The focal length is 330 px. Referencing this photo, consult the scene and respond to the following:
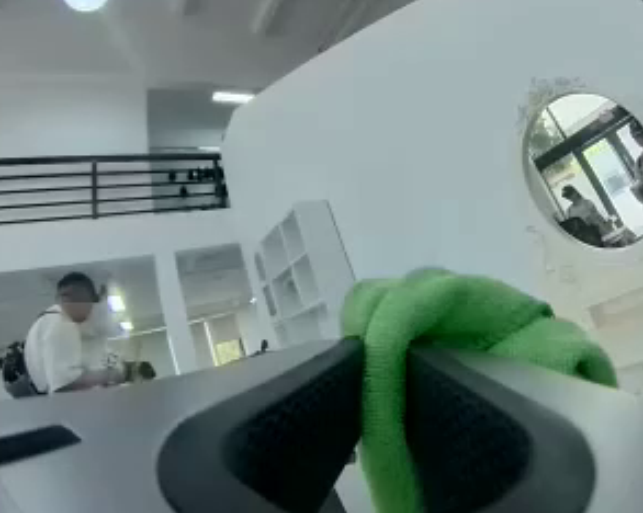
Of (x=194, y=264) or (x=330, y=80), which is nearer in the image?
(x=330, y=80)

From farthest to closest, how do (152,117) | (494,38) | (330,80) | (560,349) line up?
(152,117) > (330,80) > (494,38) > (560,349)

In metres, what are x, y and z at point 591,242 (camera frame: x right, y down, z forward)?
(0.939, -0.003, 0.943)

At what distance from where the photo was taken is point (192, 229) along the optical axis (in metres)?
3.777

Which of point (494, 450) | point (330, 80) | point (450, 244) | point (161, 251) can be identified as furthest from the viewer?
point (161, 251)

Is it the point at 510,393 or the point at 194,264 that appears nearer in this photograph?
the point at 510,393

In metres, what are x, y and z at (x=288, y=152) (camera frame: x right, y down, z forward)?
(-0.288, -0.838, 2.653)

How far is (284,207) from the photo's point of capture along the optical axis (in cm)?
284.0

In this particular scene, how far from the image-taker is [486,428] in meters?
0.070

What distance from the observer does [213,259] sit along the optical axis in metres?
4.049

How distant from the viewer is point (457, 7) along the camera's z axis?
1.146 metres

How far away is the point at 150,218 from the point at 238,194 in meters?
1.008

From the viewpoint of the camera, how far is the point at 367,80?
1.751m

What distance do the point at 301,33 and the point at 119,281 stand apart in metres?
5.296

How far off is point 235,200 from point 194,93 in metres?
2.431

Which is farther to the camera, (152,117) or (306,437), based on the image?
(152,117)

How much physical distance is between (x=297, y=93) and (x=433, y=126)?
1.424 meters

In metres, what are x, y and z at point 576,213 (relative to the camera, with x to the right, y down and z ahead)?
(0.907, -0.113, 0.974)

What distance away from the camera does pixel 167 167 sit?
4.135 metres

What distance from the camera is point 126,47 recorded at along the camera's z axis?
4.312 meters

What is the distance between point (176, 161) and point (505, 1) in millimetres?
4220

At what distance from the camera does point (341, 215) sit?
217.4 centimetres

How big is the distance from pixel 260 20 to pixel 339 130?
4515 millimetres
